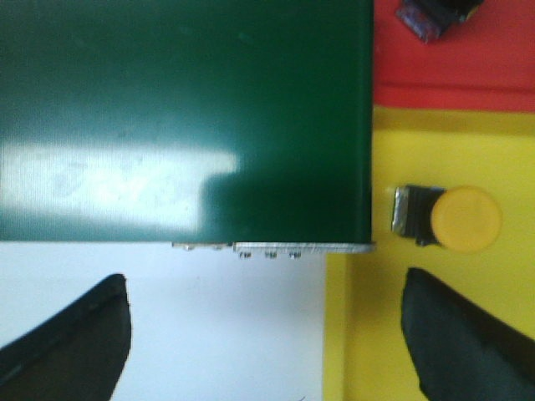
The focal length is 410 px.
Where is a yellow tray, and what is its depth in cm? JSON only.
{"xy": [448, 149], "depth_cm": 29.7}
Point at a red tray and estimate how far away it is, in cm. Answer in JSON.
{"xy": [478, 67], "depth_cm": 30.0}
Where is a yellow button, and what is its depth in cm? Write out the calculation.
Pixel: (465, 215)
Edge pixels: (431, 219), (501, 219)
Apparent size = 501 − 431 = 70 px
Real size ≈ 3.7 cm
Depth = focal length × real size ÷ apparent size = 410 × 3.7 ÷ 70 = 21.7 cm
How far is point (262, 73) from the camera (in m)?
0.224
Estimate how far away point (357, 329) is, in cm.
29.7
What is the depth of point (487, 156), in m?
0.299
